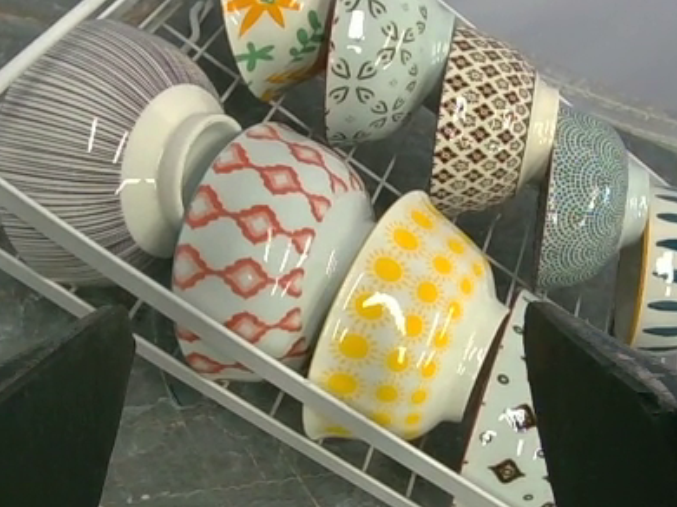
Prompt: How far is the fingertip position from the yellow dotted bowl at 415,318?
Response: approx. 11.2 cm

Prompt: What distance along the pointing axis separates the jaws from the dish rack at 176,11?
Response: approx. 31.7 cm

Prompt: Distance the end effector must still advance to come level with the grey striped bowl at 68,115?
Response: approx. 10.0 cm

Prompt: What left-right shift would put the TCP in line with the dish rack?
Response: 10.0 cm to the left

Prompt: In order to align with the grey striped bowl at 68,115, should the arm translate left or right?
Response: left

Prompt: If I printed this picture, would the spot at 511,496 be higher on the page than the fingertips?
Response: no

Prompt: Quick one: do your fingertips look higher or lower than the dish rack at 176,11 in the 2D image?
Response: lower

